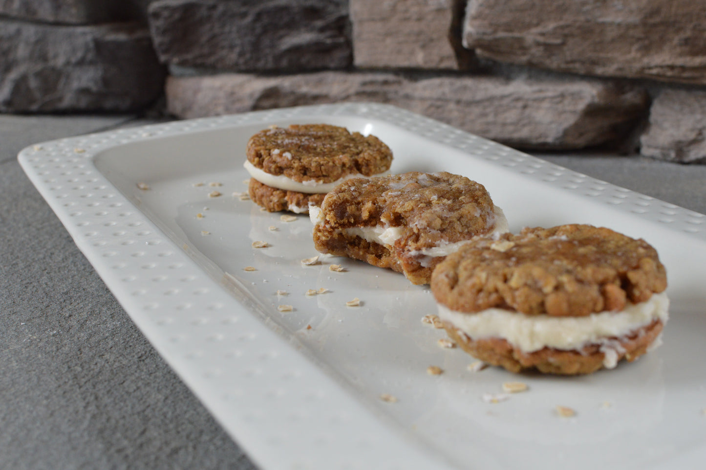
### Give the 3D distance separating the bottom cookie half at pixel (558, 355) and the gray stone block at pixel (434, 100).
approximately 38.0 centimetres

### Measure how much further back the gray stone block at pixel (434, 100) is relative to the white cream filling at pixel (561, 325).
approximately 36.0 centimetres

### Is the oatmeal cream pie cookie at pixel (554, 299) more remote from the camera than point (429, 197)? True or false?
false

